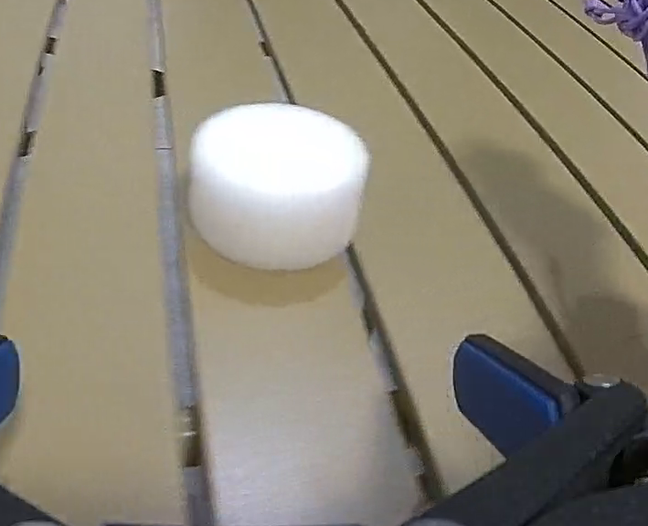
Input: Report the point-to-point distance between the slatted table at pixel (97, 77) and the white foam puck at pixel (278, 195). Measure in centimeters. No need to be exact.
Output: roughly 16 centimeters
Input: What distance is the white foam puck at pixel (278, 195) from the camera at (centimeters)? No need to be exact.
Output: I'd estimate 21 centimeters.
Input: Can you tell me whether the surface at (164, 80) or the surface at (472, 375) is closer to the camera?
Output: The surface at (472, 375), I think.
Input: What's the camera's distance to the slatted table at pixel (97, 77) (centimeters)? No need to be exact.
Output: Close to 31 centimeters.
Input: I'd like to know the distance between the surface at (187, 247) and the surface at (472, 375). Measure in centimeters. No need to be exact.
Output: Best guess: 13 centimeters.
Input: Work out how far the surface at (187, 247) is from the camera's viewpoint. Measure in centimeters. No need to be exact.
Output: Close to 23 centimeters.
